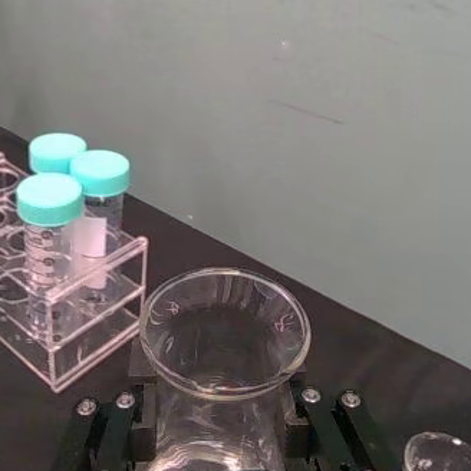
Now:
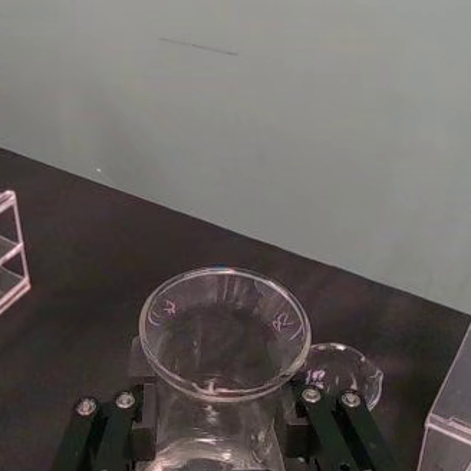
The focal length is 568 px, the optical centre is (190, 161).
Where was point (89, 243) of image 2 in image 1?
hidden
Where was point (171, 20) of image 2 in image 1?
[283, 85]
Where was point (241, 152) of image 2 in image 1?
[336, 220]
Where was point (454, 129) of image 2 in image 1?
out of view
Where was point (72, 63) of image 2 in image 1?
[180, 114]
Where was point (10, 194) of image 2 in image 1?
[143, 240]
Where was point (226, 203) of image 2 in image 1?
[313, 267]
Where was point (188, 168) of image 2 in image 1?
[280, 228]
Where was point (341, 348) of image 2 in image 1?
[454, 442]
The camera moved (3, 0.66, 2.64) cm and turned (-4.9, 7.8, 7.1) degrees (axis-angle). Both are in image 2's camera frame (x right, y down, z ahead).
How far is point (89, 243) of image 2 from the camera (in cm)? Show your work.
Same point in image 1: hidden, so can't triangulate
Depth by eye ~ 39.5 cm
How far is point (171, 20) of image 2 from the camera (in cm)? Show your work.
Same point in image 1: (283, 85)
Lens distortion: small
Without the rotation = (283, 85) rotated by (4.9, -7.8, -7.1) degrees = (193, 30)
Shift in x = 193 - 171 = 22 px
Pixels from centre = 193 - 190 = 3 px
Depth = (focal length * move right - pixels from centre * move ahead) / shift = (568 * 3 - 3 * 2.64) / 22 = (1704 - 7.92) / 22 = 1696.08 / 22 = 77.1 cm
